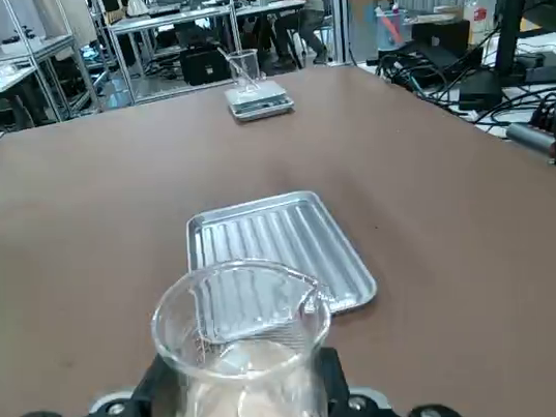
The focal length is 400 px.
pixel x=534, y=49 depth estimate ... 45.3 inches
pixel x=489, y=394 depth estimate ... 12.5 inches
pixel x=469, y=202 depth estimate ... 21.8 inches
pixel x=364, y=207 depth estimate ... 22.8 inches
